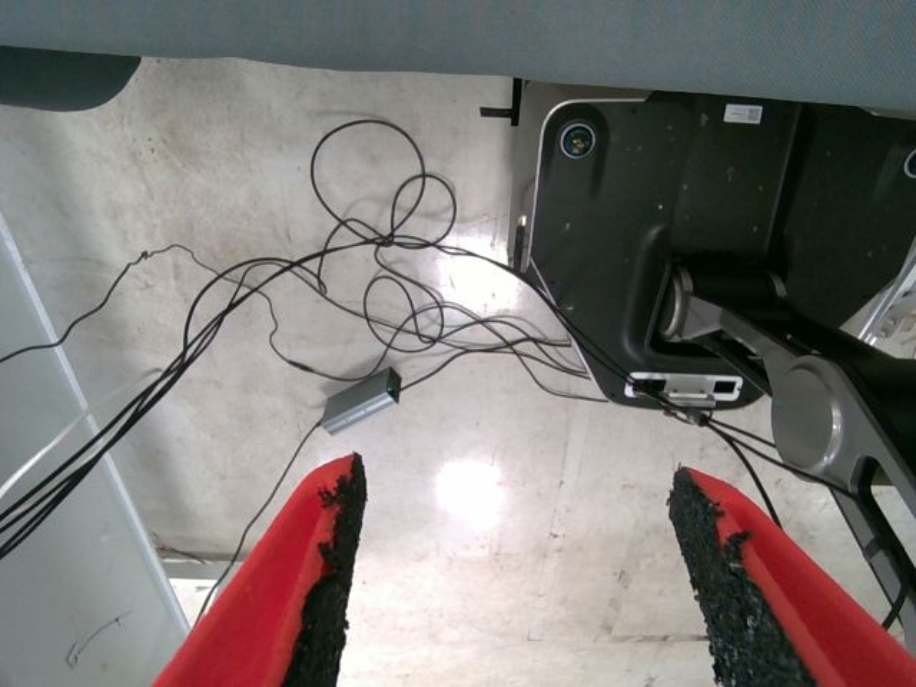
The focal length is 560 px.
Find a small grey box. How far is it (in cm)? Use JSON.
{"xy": [361, 402], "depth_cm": 133.2}
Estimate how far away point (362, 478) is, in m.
0.101
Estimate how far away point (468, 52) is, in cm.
19.7
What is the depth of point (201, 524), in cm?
175.9
